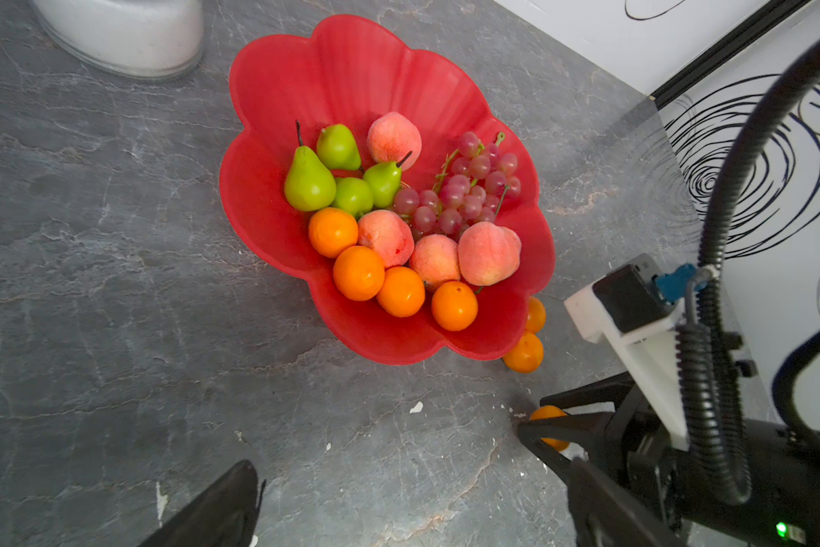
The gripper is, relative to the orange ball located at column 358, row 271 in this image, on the right.
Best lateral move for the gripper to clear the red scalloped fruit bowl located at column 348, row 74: right.
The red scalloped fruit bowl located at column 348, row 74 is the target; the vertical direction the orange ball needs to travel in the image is up.
